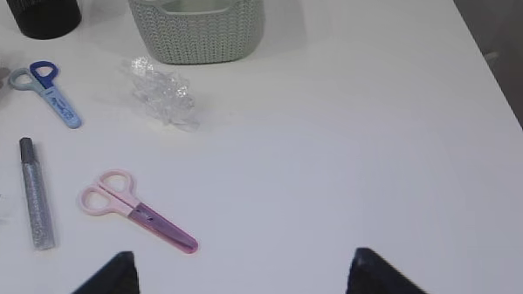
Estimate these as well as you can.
As seen in the photo, from the gripper the blue scissor handle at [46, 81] is off to the left.
Direction to move the gripper sideways, toward the pink scissors: left.
The way the pink scissors must go, vertically in the frame, to land at the blue scissor handle is up.
